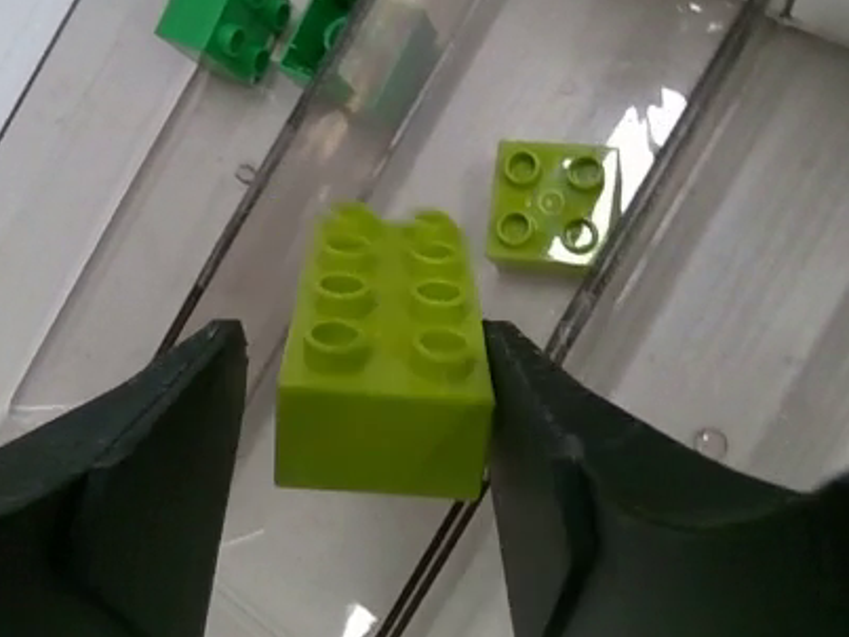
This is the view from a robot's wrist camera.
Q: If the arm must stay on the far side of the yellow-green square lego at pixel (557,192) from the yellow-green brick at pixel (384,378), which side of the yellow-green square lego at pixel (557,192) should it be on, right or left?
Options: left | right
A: right
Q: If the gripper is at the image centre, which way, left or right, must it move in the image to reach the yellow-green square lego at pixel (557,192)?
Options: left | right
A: right
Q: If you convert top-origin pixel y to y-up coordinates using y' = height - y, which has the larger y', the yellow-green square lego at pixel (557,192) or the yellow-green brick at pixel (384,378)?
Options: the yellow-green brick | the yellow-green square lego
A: the yellow-green square lego
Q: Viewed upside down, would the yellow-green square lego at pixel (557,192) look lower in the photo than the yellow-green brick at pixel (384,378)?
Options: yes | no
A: yes
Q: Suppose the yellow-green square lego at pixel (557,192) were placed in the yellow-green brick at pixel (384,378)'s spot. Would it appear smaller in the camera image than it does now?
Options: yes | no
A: no
